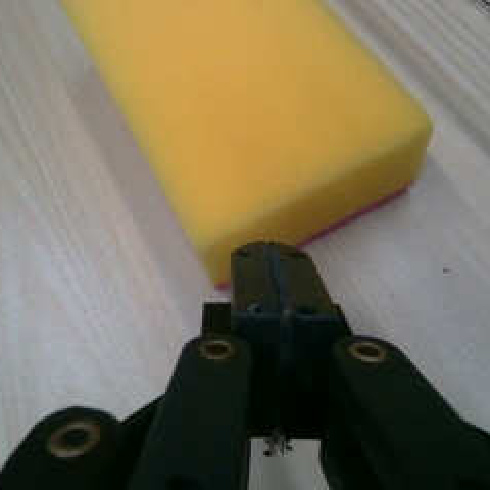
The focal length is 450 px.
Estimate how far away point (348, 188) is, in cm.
11.7
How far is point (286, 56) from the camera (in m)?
0.12
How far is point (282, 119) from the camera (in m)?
0.12
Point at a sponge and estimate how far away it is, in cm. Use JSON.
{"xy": [278, 125], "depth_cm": 11.6}
